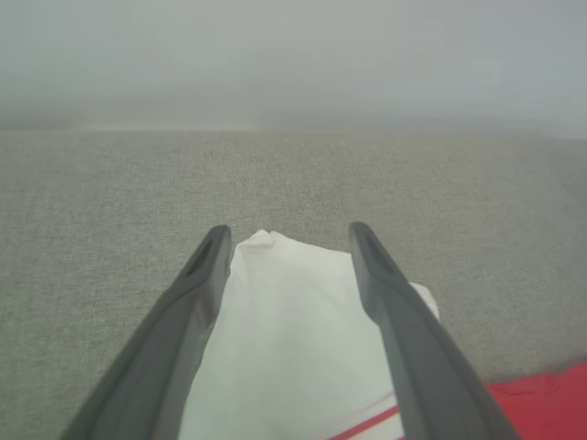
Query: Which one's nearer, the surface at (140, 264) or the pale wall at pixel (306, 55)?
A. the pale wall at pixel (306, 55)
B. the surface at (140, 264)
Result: B. the surface at (140, 264)
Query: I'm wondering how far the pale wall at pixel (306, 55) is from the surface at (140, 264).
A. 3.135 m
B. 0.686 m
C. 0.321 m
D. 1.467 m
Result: C. 0.321 m
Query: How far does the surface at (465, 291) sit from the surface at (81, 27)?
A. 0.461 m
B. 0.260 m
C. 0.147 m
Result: A. 0.461 m
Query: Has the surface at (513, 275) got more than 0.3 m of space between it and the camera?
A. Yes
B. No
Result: B. No
